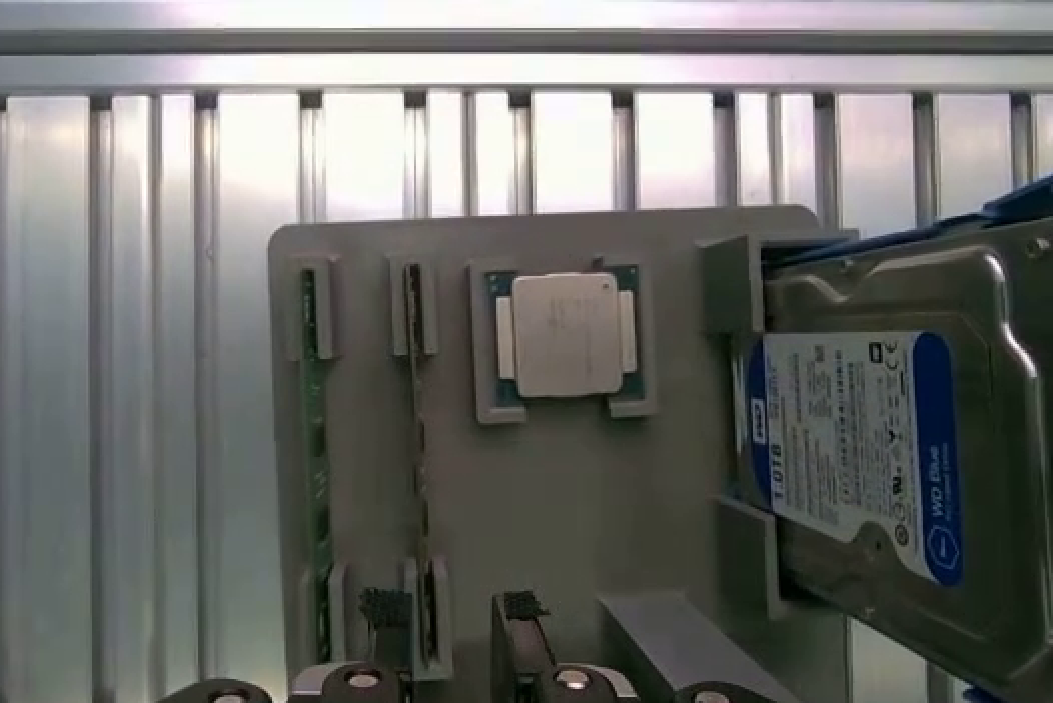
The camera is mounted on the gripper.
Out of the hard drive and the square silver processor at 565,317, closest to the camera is the hard drive.
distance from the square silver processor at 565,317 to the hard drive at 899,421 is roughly 11.1 cm
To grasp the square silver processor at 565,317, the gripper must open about 3.7 cm.
